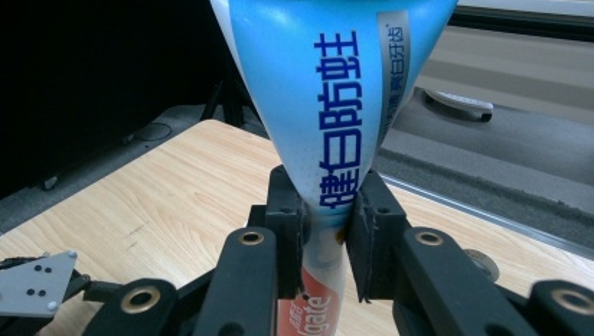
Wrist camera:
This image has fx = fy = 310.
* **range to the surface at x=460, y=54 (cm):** 125
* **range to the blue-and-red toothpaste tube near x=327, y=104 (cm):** 7
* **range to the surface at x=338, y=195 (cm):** 8
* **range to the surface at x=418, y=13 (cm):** 6
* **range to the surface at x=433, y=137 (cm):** 164
